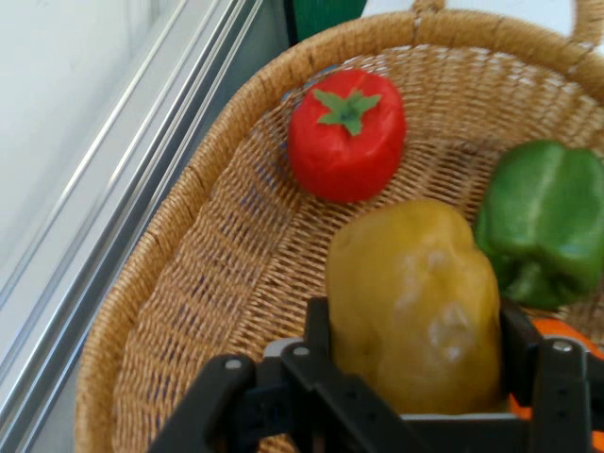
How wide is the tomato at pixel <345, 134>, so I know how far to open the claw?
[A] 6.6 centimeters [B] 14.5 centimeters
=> A
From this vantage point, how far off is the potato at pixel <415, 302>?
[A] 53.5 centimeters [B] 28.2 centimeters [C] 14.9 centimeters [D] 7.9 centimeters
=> C
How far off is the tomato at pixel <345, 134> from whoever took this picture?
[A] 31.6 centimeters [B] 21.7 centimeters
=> A
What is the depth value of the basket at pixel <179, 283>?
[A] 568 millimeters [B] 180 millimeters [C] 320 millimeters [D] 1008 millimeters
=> C
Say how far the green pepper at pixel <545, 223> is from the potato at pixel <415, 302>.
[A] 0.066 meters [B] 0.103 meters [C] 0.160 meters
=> C
